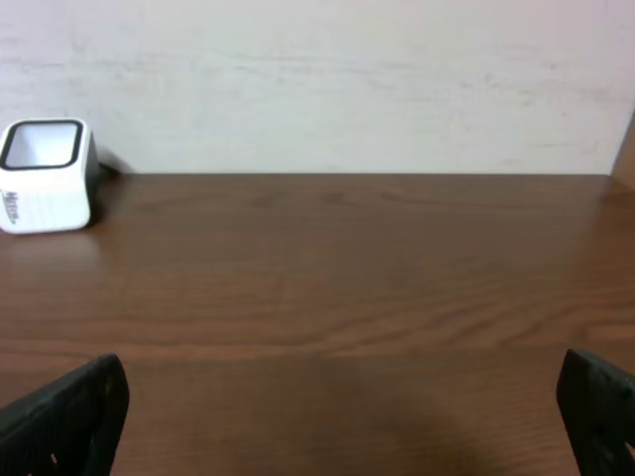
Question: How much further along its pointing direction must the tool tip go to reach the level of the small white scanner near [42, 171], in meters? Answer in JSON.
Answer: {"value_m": 0.34}

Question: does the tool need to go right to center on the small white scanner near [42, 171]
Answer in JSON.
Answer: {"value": false}

